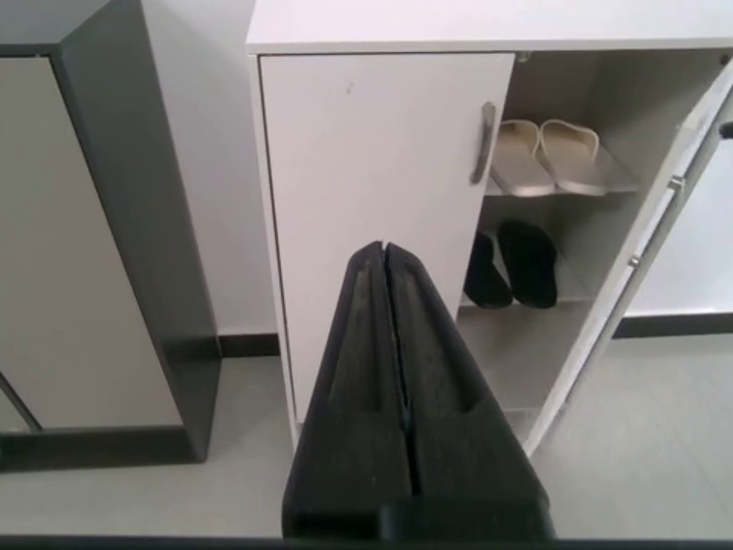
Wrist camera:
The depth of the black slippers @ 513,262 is 34.2 inches.
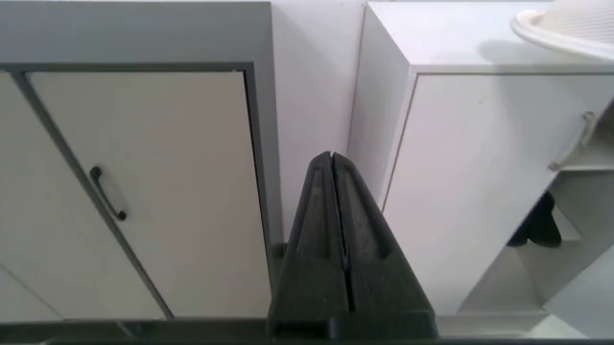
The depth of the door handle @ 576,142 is 16.2 inches.
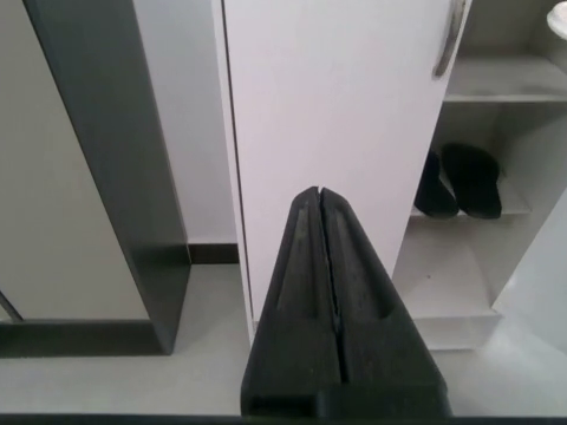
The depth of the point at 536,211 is 24.9 inches.
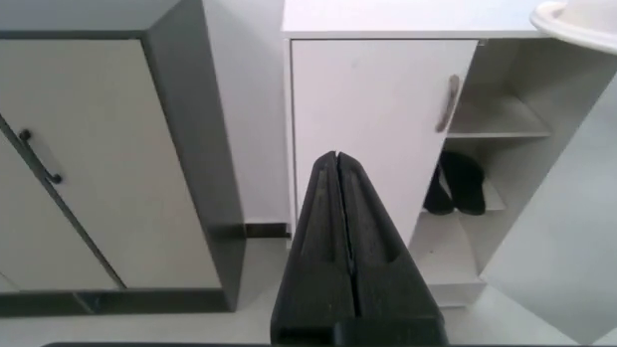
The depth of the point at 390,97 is 19.0 inches.
